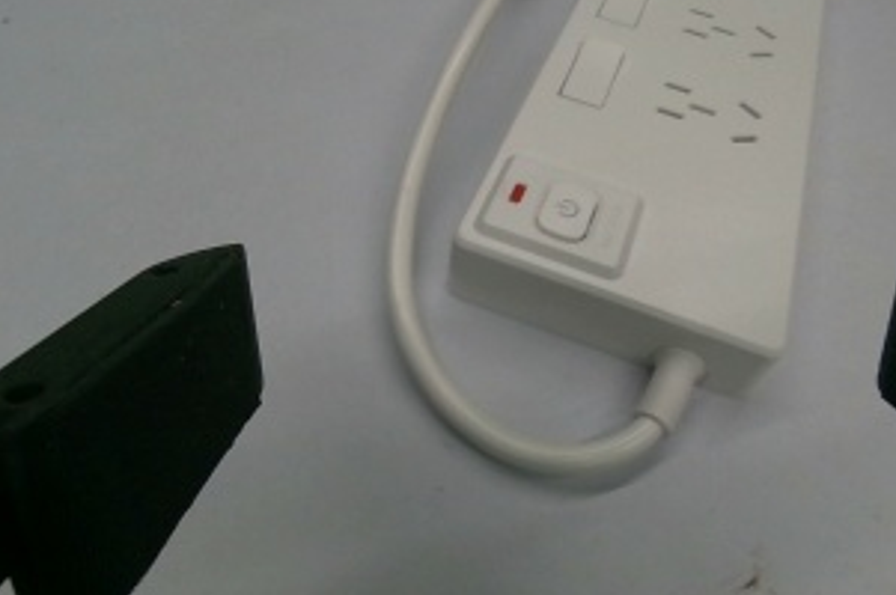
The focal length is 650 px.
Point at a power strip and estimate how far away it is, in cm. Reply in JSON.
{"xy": [656, 153], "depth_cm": 18.5}
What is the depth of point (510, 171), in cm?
17.2
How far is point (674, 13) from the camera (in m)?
0.227
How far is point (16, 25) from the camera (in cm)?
21.6
